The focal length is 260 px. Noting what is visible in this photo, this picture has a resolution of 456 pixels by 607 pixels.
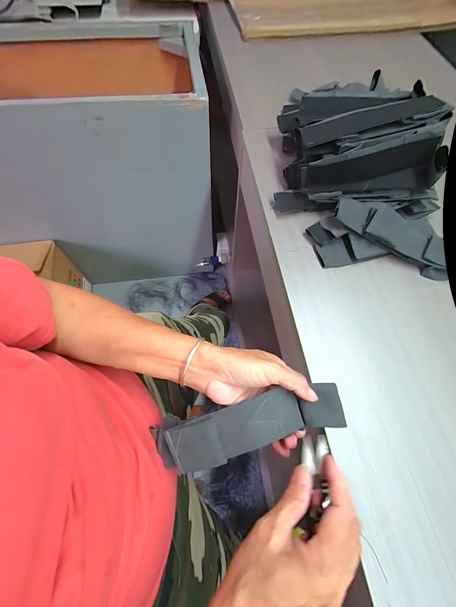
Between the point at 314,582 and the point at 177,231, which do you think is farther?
the point at 177,231

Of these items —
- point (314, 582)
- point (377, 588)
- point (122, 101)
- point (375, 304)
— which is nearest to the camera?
point (314, 582)

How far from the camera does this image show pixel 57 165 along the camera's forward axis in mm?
737

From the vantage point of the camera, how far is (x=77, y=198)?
0.863 meters

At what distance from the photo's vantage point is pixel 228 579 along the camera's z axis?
0.192m

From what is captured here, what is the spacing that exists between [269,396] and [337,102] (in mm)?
461

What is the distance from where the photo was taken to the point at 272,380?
0.257 meters

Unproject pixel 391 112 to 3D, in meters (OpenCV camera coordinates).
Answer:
(0.233, -0.274, 0.368)

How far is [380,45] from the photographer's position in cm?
75.0

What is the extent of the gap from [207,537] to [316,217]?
51.7 centimetres

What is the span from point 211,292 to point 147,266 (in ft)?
1.040

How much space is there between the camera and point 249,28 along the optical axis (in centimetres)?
68.5

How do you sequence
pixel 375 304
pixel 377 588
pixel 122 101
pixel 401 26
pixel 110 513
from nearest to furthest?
1. pixel 110 513
2. pixel 377 588
3. pixel 375 304
4. pixel 122 101
5. pixel 401 26

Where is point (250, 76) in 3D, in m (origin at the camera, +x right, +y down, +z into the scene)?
(0.070, -0.714, 0.809)

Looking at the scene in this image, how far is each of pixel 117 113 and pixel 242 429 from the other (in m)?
0.722

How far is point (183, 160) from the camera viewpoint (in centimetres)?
79.0

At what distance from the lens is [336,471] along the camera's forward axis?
0.723ft

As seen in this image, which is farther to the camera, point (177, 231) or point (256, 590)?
point (177, 231)

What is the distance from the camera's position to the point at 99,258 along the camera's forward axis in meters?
1.043

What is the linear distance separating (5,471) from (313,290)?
14.68 inches

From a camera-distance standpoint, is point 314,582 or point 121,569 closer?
point 314,582

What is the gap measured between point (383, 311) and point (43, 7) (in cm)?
125.1

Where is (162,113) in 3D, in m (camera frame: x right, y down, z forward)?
(-0.155, -0.451, 0.610)
